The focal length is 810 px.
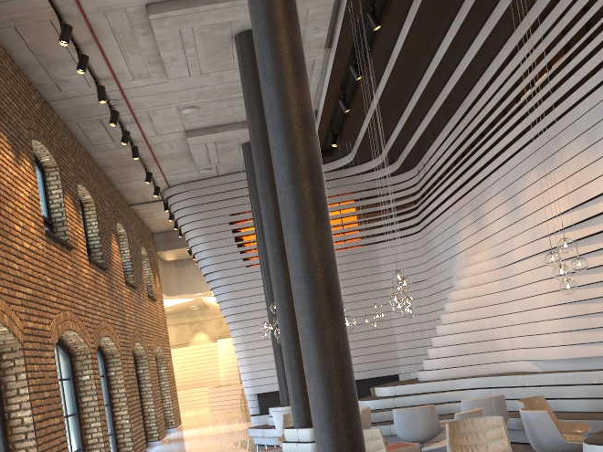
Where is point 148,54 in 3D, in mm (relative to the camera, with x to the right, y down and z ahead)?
(-2159, -2392, 11608)

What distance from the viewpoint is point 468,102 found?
45.1ft

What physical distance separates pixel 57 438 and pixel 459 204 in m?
8.24

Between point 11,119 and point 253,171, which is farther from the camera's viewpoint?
point 253,171

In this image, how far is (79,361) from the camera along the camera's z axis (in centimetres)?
1259

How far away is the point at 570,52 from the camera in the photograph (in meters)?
9.60

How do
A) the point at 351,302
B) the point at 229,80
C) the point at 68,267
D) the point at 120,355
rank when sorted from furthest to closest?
1. the point at 351,302
2. the point at 120,355
3. the point at 229,80
4. the point at 68,267

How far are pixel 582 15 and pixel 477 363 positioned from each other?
5621mm

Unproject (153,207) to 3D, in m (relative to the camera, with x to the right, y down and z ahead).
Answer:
(-3.94, -0.49, 21.53)

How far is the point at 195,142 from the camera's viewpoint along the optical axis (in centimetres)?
1581

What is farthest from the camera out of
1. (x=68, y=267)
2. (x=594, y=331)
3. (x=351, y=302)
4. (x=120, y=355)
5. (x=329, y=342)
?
(x=351, y=302)

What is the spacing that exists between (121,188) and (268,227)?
9006 mm

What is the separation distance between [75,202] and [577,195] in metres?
7.97

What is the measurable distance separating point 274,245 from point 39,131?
399 cm

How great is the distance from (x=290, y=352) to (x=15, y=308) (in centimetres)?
356

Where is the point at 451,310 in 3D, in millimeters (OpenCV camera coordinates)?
(2536, 1449, 13859)

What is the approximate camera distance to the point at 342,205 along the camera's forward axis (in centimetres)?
1910

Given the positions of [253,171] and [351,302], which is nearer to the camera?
[253,171]

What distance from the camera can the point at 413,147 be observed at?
16678mm

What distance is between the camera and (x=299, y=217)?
6.25 m

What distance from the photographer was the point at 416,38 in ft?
39.0

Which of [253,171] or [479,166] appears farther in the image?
[253,171]

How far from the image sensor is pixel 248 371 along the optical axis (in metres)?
19.1
